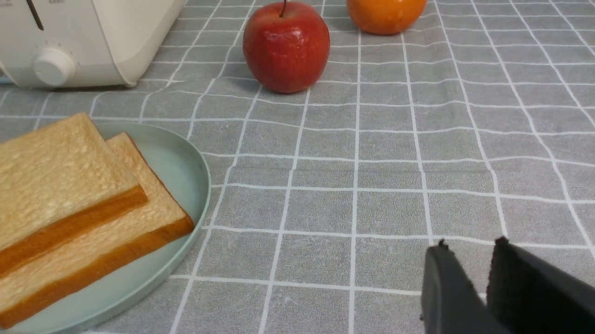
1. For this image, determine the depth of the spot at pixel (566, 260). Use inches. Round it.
About 10 inches
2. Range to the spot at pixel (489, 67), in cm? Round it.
About 43 centimeters
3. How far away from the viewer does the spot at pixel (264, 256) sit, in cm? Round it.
About 27 centimeters
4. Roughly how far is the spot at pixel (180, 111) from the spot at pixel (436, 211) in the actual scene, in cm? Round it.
About 24 centimeters
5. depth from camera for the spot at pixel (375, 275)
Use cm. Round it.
About 25 centimeters
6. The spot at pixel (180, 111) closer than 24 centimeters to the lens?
Nope
